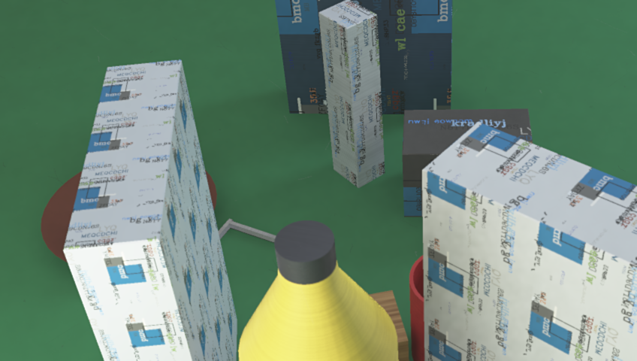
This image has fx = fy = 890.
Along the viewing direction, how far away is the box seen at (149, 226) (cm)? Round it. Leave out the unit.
51
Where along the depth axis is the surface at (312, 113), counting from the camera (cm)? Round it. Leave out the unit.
106
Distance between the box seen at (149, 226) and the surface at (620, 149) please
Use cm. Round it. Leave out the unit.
62
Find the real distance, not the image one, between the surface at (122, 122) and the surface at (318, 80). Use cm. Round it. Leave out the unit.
47
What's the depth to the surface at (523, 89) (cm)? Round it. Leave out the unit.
106
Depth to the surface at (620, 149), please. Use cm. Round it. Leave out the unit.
96
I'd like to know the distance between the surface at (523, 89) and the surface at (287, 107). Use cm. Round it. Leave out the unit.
28
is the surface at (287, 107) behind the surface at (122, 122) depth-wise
Yes.
